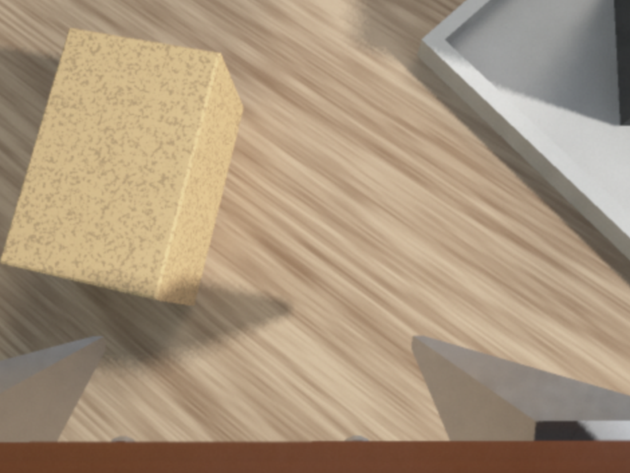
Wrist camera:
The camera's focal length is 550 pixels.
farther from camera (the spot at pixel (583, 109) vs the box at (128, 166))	the spot at pixel (583, 109)
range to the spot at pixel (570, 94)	206 mm
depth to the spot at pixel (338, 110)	212 mm
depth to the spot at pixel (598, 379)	192 mm
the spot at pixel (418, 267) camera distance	201 mm
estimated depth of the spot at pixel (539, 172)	204 mm
